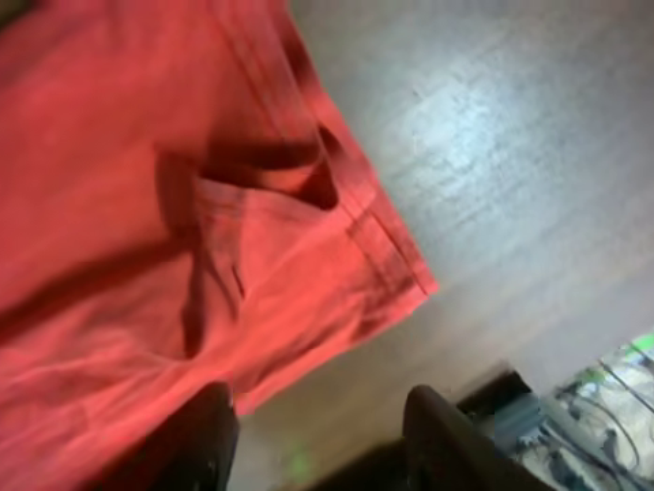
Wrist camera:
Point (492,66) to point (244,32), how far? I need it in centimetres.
~11.1 cm.
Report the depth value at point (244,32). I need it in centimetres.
~15.5 cm.
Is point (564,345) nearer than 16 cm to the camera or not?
Nope.
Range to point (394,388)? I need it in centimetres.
~30.9 cm.
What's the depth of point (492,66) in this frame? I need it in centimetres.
~19.7 cm.
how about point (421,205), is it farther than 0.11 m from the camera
Yep.
